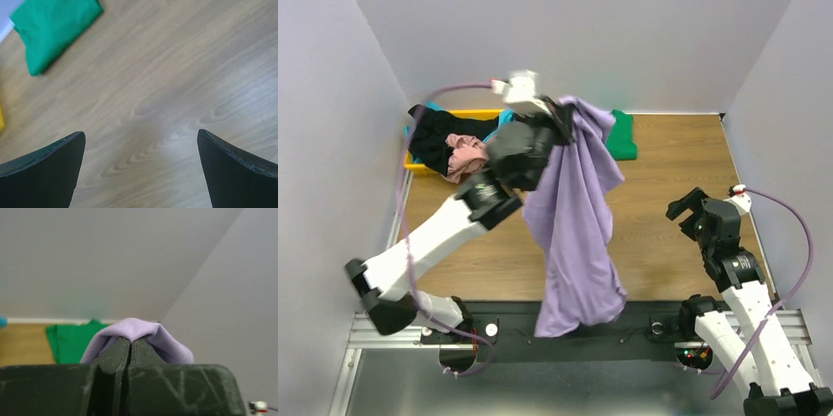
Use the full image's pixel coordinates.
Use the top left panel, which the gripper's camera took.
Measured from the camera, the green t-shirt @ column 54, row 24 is 17.3 inches away.
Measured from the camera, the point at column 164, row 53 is 13.2 inches away.
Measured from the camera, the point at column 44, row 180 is 3.6 inches away.
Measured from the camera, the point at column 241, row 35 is 10.8 inches away.
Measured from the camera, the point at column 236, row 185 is 3.3 inches away.
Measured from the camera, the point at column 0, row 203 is 2.6 inches away.
